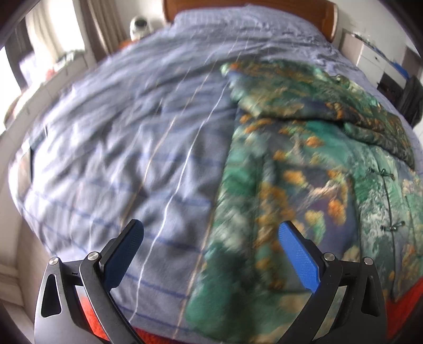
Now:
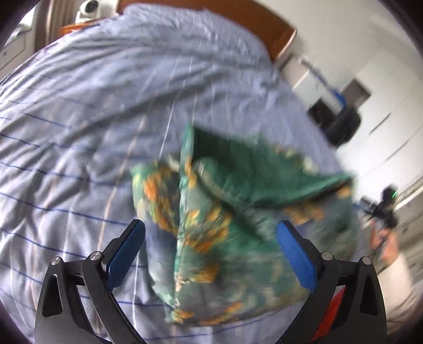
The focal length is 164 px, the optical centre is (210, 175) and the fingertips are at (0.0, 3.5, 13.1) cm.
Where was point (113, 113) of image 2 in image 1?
[182, 74]
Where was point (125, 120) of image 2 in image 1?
[192, 76]
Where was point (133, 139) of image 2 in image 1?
[199, 85]
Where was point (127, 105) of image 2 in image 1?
[193, 69]
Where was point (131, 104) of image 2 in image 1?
[196, 67]
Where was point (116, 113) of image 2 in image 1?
[184, 73]
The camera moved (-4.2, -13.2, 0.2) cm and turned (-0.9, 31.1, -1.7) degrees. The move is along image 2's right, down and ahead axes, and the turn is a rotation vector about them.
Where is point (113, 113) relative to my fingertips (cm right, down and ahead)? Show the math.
Same point in image 1: (182, 74)
Lens distortion: too large to triangulate
Estimated depth ≈ 23.3 cm
Right of the camera ≈ -16.8 cm
Down from the camera ≈ -10.7 cm
Offset = (right, down, depth) − fingertips = (-16.8, -10.7, 23.3) − (0.0, 3.5, 13.1) = (-16.8, -14.2, 10.2) cm
Between the fingers? no
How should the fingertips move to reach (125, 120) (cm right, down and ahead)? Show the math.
Same point in image 1: (192, 76)
Lens distortion: too large to triangulate
Estimated depth ≈ 24.2 cm
Right of the camera ≈ -14.7 cm
Down from the camera ≈ -9.5 cm
Offset = (right, down, depth) − fingertips = (-14.7, -9.5, 24.2) − (0.0, 3.5, 13.1) = (-14.7, -13.0, 11.1) cm
Between the fingers? no
